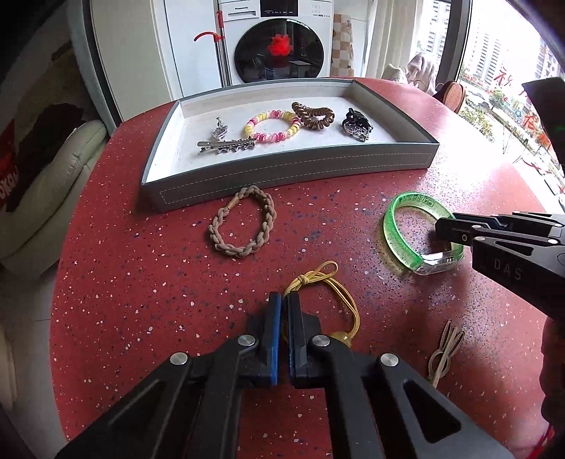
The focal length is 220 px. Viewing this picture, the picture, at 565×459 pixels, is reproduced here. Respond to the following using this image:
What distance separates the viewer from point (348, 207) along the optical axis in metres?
0.171

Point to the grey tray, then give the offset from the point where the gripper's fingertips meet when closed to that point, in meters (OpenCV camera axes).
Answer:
(290, 170), offset (0.004, -0.092, 0.039)

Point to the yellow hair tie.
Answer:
(332, 293)

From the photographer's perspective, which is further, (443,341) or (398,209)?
(398,209)

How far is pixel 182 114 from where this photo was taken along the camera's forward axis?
0.269 meters

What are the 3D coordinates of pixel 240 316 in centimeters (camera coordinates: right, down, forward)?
(-2.7, 4.6, 12.6)

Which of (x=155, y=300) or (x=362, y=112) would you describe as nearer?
(x=155, y=300)

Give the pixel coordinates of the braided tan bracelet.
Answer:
(244,226)

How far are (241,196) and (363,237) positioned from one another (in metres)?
0.100

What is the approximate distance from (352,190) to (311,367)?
0.154m

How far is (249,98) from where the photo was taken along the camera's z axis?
0.281m

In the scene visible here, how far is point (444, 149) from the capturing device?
23.3cm

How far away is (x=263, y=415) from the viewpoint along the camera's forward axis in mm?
94

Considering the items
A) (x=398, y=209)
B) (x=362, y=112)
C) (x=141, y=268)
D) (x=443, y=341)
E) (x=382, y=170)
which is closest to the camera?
(x=443, y=341)

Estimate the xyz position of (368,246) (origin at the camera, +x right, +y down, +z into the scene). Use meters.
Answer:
(0.061, 0.004, 0.151)

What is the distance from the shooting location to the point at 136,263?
5.79 inches

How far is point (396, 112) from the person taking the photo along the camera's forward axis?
222mm

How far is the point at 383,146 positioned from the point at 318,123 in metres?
0.091

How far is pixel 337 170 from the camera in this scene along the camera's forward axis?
18.1 centimetres

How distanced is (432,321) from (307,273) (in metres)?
0.097
